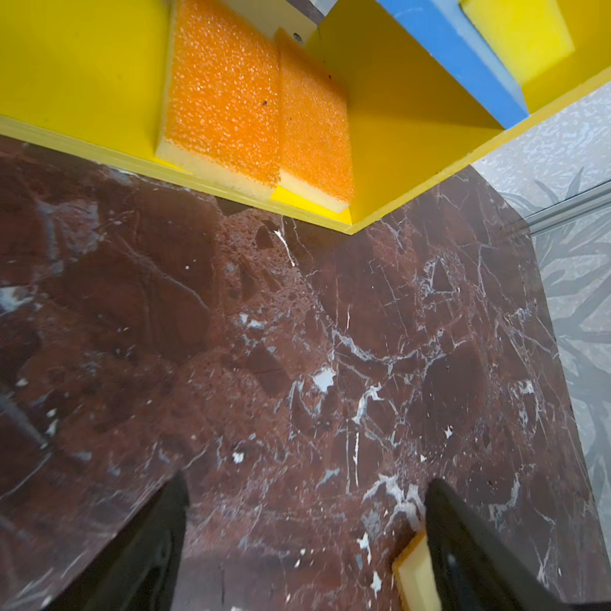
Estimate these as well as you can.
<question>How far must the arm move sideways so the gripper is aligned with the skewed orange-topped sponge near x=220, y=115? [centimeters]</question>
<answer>left: 4.6 centimeters</answer>
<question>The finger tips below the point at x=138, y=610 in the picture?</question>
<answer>no</answer>
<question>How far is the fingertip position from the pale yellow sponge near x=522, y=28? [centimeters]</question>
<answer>around 20.8 centimeters</answer>
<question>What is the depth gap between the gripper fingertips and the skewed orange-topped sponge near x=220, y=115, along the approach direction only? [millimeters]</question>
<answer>around 161 millimeters</answer>
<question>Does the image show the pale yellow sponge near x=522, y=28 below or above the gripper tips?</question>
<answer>above</answer>
